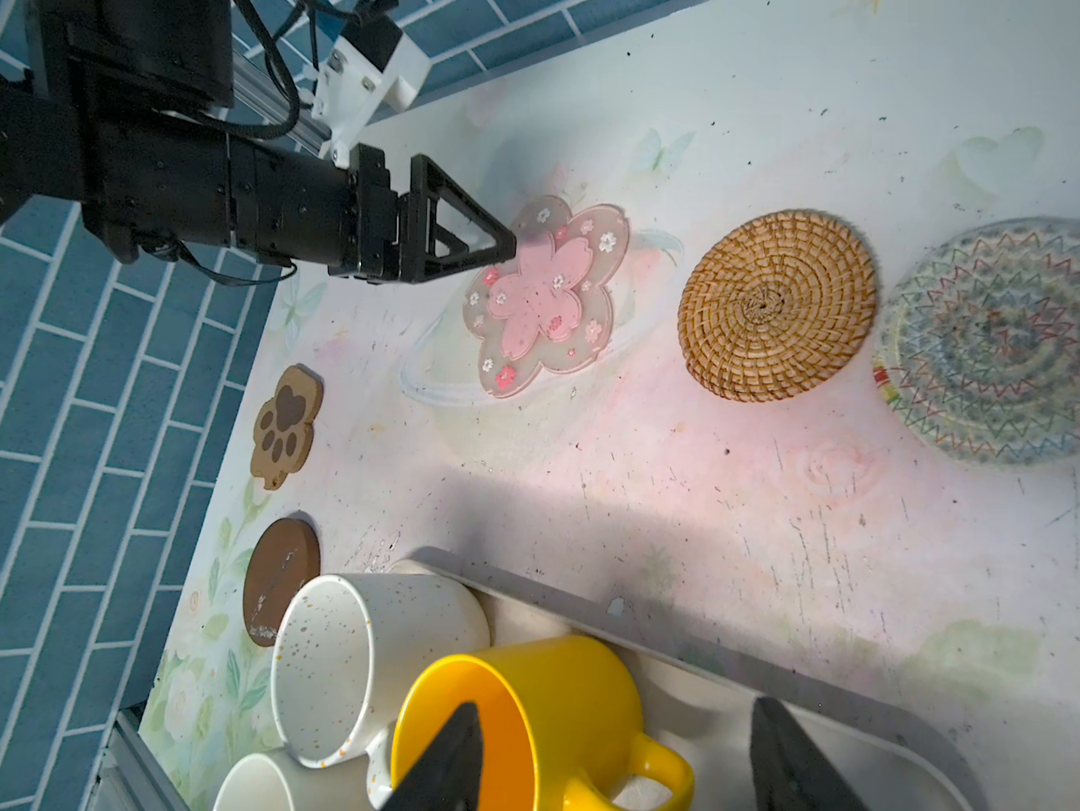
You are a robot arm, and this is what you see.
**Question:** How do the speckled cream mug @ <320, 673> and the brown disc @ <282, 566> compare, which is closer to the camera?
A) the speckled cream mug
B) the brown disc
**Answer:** A) the speckled cream mug

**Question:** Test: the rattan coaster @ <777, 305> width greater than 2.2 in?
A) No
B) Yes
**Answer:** B) Yes

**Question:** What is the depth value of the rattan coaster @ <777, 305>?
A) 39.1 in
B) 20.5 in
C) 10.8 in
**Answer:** C) 10.8 in

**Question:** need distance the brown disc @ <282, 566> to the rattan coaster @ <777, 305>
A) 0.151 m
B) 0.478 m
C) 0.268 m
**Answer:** B) 0.478 m

